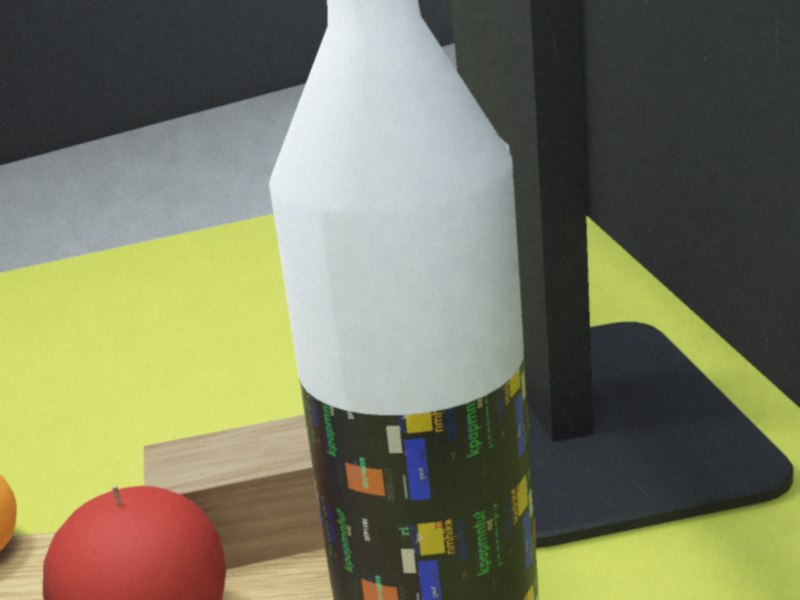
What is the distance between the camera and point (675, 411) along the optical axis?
2.178ft

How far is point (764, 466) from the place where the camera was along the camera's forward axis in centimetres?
60.3

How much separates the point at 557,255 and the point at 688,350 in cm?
19.7

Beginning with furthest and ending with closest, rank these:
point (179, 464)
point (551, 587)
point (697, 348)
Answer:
point (697, 348), point (179, 464), point (551, 587)

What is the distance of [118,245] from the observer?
2863mm

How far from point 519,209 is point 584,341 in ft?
0.271

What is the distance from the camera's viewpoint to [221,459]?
1.913 feet

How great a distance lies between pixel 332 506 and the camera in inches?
17.02

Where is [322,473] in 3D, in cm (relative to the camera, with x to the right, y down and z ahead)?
(-3.0, 6.7, 43.1)

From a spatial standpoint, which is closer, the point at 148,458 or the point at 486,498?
the point at 486,498

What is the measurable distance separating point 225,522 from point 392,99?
283mm

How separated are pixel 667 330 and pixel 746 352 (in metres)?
0.353

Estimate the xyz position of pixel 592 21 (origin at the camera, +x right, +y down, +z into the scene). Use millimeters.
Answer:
(93, -135, 541)

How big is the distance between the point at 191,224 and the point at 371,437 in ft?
8.606

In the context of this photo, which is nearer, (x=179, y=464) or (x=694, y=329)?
(x=179, y=464)

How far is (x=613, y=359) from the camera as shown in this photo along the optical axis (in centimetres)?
73.1

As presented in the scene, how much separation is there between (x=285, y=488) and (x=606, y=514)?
0.544ft

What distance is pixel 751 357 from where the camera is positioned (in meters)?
0.431

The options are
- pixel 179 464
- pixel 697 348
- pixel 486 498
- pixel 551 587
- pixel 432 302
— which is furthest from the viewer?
pixel 697 348

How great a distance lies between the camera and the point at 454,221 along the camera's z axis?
372 millimetres

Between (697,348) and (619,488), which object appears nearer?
(619,488)

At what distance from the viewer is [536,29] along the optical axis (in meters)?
0.551

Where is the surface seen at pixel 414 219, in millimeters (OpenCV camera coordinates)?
(5, -26, 367)
